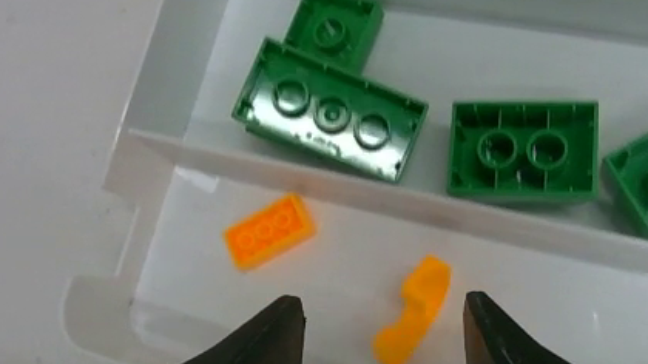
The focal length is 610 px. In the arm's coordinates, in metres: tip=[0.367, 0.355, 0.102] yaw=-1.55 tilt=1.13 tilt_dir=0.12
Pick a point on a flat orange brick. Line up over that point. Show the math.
Flat orange brick: pixel (270, 232)
Going straight down, the gripper lands at: (432, 328)
Error right in the picture ≈ -0.057 m
Error up in the picture ≈ 0.036 m
Picture right, in the arm's axes = (cos(yaw), sin(yaw)) = (cos(-1.55), sin(-1.55)) = (0.021, -1.000)
Picture up, in the arm's axes = (-sin(yaw), cos(yaw)) = (1.000, 0.021)
Move = error right × picture right + error up × picture up = -0.057 × (0.021, -1.000) + 0.036 × (1.000, 0.021) = (0.035, 0.058) m
New position = tip + move = (0.367, 0.355) + (0.035, 0.058) = (0.402, 0.413) m
Distance to move = √(0.035² + 0.058²) = 0.068 m
Lined up before moving (within 0.02 m)? 0.068 ≥ 0.02, so no
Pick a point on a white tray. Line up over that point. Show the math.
White tray: pixel (162, 39)
Going straight down, the gripper lands at: (432, 328)
Error right in the picture ≈ -0.094 m
Error up in the picture ≈ 0.108 m
Picture right, in the arm's axes = (cos(yaw), sin(yaw)) = (cos(-1.55), sin(-1.55)) = (0.021, -1.000)
Picture up, in the arm's axes = (-sin(yaw), cos(yaw)) = (1.000, 0.021)
Move = error right × picture right + error up × picture up = -0.094 × (0.021, -1.000) + 0.108 × (1.000, 0.021) = (0.106, 0.096) m
New position = tip + move = (0.367, 0.355) + (0.106, 0.096) = (0.473, 0.451) m
Distance to move = √(0.106² + 0.096²) = 0.143 m
Lined up before moving (within 0.02 m)? 0.143 ≥ 0.02, so no
